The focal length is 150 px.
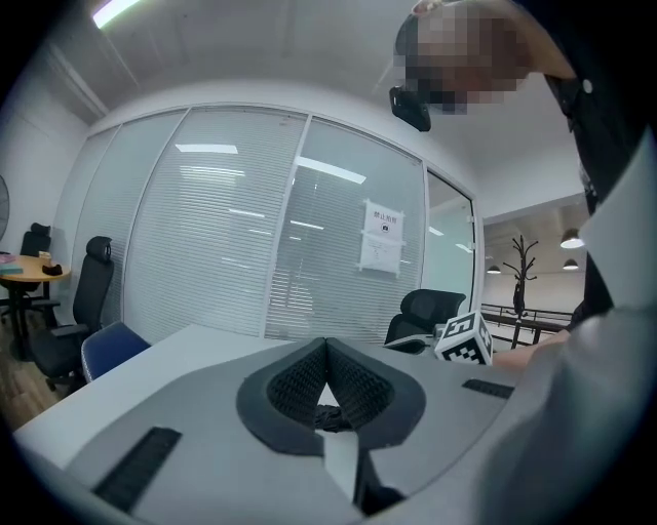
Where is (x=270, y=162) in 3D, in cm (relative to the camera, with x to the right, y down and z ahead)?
(-36.3, -65.5, 85.6)

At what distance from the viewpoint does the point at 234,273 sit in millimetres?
789

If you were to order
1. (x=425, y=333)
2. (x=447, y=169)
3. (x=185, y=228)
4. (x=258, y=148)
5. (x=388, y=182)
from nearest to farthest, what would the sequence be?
1. (x=425, y=333)
2. (x=185, y=228)
3. (x=258, y=148)
4. (x=388, y=182)
5. (x=447, y=169)

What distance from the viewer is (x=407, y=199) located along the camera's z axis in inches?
43.18

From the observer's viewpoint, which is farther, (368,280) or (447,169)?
(447,169)

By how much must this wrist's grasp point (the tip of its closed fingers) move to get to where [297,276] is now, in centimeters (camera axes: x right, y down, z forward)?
(-18.0, 1.6, 76.6)

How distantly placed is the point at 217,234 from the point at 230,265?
0.649ft

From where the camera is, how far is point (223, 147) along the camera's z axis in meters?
0.777

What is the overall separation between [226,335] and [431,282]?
153.7 cm

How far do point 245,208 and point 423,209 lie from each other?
4.349ft

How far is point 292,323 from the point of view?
856 mm

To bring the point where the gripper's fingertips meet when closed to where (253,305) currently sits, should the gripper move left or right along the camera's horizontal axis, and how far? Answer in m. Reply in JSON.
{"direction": "left", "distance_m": 0.423}

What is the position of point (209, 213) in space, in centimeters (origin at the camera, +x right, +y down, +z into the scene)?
(-68.8, -29.8, 75.9)

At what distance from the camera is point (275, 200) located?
0.859m

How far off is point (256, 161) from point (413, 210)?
119.5cm

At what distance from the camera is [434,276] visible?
1181mm

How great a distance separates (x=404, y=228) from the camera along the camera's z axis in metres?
1.075

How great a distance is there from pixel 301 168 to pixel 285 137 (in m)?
0.291

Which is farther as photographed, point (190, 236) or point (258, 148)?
point (258, 148)

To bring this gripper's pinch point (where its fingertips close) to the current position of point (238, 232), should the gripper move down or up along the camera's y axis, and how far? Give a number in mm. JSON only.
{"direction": "up", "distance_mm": 236}

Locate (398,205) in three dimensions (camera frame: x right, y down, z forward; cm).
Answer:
(54.2, -44.6, 107.1)

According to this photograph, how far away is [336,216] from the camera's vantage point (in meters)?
0.947

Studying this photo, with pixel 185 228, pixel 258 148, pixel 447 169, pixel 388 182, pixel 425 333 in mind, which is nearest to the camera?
pixel 425 333

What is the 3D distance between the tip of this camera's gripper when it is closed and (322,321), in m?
0.844

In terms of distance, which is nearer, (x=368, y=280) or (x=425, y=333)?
(x=425, y=333)

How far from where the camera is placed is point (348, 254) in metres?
0.957

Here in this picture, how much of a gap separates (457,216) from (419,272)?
0.905 metres
